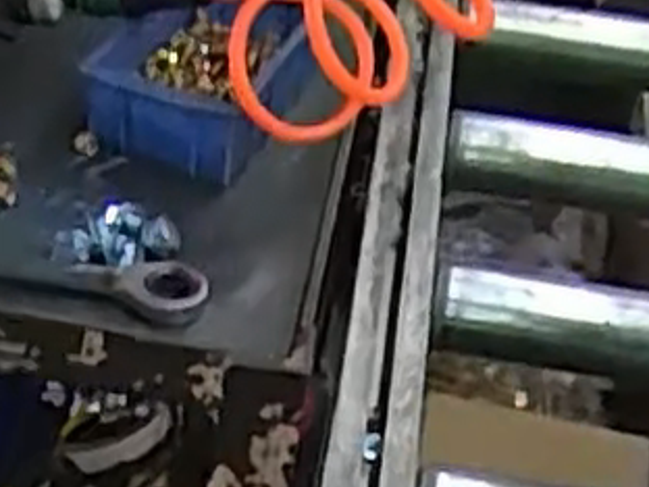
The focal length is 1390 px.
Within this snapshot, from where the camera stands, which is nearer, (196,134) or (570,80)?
(196,134)

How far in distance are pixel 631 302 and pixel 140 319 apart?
0.881 ft

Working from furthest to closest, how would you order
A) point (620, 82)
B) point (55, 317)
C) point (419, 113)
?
point (620, 82) > point (419, 113) > point (55, 317)

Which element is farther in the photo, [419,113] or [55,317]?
[419,113]

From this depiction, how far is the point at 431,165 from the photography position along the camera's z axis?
773 mm

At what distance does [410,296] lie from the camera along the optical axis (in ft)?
2.28

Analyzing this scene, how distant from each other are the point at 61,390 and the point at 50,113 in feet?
0.52

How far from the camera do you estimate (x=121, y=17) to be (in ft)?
2.56

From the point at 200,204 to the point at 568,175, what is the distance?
261 mm

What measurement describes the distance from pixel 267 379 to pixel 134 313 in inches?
2.84

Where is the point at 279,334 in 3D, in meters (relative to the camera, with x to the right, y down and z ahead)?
(-0.021, 0.043, 0.660)

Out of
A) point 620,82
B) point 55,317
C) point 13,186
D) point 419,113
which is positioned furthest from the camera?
point 620,82

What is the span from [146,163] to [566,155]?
27.0 centimetres

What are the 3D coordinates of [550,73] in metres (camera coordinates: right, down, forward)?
(0.162, -0.122, 1.023)

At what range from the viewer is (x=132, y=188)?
2.406 ft

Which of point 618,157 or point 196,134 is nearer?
point 196,134

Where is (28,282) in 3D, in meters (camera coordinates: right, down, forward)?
(-0.143, 0.018, 0.661)

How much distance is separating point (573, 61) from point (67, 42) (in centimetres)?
41.0

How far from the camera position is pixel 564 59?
1010 mm

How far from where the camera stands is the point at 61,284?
65.9cm

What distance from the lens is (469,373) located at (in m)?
1.28

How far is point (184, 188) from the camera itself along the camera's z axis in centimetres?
73.5

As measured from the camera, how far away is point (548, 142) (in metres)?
0.87
